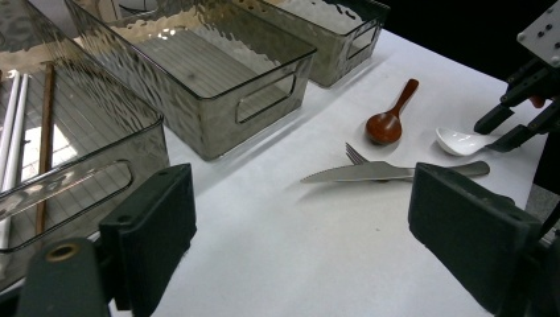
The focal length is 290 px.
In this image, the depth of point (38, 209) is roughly 21.8 cm.
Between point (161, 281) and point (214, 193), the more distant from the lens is point (214, 193).
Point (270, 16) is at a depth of 39.2 cm.
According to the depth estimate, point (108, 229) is 6.3 cm from the camera.
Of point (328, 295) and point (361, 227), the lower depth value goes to point (328, 295).
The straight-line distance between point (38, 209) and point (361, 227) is 26.1 cm.
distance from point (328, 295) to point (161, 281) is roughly 16.8 cm
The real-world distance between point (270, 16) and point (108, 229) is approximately 39.2 cm.
